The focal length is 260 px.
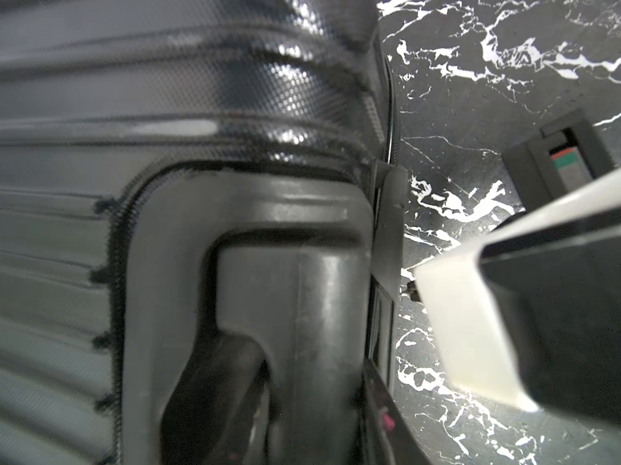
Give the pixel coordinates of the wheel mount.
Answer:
[315,281]

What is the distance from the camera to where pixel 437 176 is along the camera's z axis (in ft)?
0.834

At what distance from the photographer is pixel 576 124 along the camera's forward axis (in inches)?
3.67

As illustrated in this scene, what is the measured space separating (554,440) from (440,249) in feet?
0.650

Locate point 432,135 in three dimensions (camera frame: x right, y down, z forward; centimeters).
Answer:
(12.1, -9.0, 25.3)

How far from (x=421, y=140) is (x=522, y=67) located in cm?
10.3

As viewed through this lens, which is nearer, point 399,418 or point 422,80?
point 399,418

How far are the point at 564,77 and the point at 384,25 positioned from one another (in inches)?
6.62

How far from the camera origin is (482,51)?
236mm

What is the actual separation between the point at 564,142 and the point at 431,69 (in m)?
0.194

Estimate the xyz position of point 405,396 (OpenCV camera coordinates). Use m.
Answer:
(0.102, 0.164, 0.278)

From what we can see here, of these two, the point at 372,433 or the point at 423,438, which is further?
the point at 423,438

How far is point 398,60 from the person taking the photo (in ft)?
0.842

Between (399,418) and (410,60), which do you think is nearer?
(399,418)

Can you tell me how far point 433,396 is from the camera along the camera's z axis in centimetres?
27.0

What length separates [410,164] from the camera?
260 mm

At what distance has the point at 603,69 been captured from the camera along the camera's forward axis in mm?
214

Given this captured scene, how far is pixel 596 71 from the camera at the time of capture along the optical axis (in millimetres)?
215
